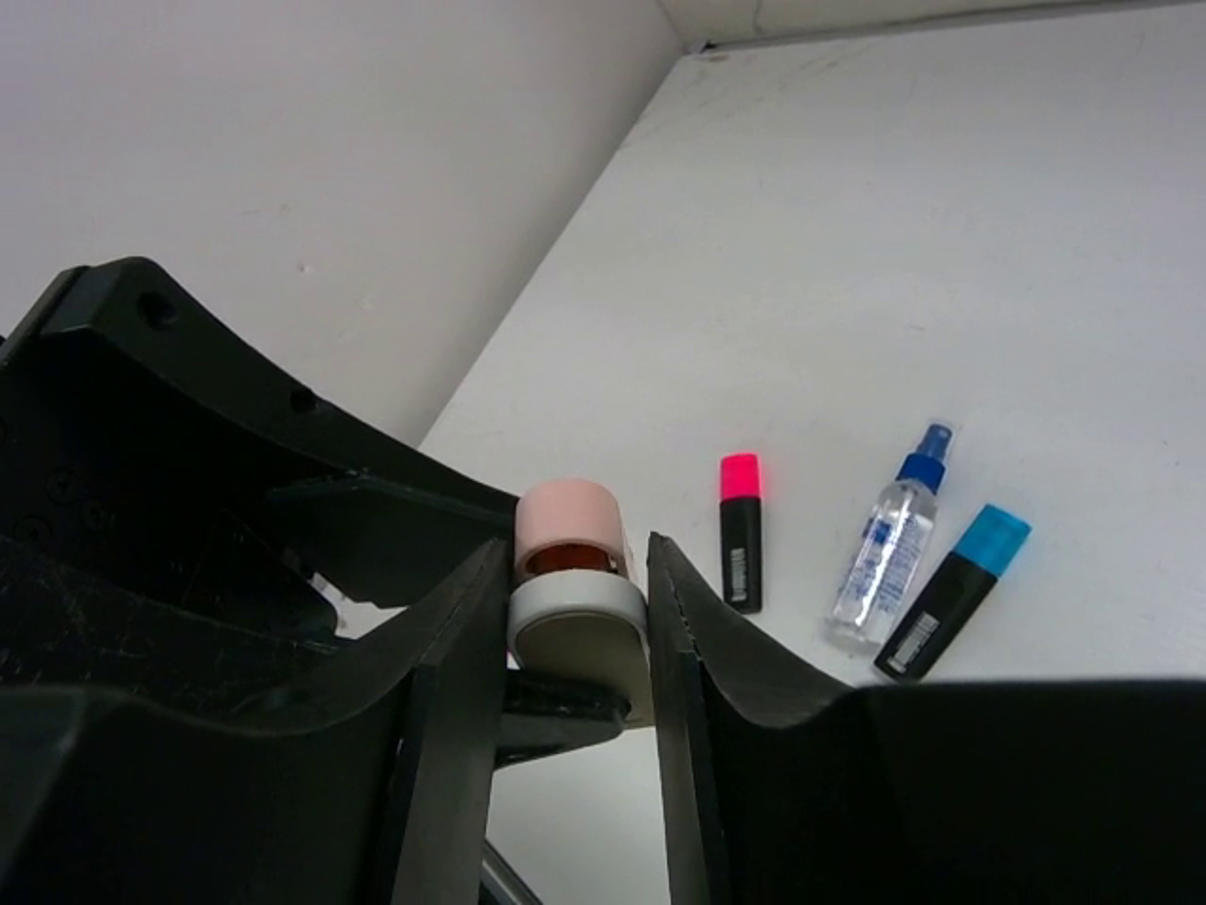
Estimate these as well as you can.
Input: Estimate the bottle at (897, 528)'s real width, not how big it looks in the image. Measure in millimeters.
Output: 33 millimeters
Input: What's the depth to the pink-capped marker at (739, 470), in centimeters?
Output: 48.6 centimeters
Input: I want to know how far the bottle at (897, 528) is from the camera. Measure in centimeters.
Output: 40.4 centimeters
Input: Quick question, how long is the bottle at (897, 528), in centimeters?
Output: 13.2 centimeters
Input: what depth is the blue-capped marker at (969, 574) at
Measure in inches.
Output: 14.9 inches
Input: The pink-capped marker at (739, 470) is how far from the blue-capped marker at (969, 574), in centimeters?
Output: 15.5 centimeters
